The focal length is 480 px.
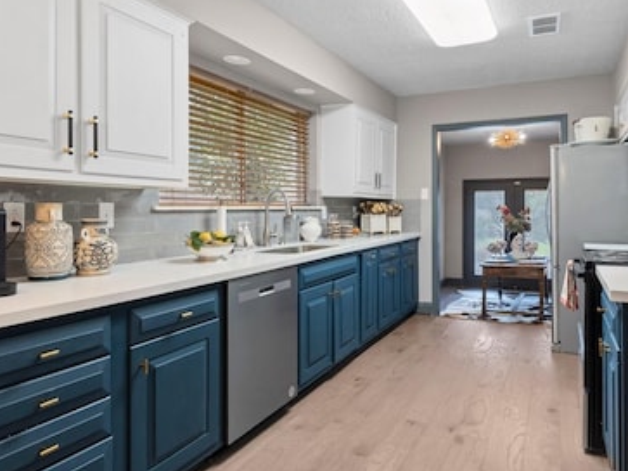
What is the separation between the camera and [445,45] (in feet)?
11.4

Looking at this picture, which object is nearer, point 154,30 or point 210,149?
point 154,30

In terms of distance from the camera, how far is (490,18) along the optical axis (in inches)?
118

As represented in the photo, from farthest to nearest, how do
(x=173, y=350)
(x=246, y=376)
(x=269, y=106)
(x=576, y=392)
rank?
(x=269, y=106), (x=576, y=392), (x=246, y=376), (x=173, y=350)

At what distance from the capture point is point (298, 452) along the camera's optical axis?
233 centimetres

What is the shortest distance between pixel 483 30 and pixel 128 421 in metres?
3.04

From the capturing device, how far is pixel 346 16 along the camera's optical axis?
3.16 meters

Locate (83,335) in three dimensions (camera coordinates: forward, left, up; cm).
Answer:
(161, 72, -31)

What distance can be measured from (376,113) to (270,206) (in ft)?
5.57

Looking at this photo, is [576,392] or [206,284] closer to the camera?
[206,284]

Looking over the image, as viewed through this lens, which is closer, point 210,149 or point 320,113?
point 210,149

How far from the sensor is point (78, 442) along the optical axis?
63.5 inches

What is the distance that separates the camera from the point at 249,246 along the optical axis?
343 cm

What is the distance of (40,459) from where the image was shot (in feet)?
4.94

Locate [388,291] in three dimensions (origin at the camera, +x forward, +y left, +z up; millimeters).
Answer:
(4260, -676, -490)

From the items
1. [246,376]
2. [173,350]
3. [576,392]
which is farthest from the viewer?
[576,392]

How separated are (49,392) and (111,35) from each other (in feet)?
4.54

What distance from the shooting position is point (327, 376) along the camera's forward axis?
330cm

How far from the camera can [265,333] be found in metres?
2.50

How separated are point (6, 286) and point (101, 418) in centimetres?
52

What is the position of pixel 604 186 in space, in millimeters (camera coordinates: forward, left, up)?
(3535, -2256, 383)

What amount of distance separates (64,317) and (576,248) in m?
3.50

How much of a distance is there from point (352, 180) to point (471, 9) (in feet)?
6.11
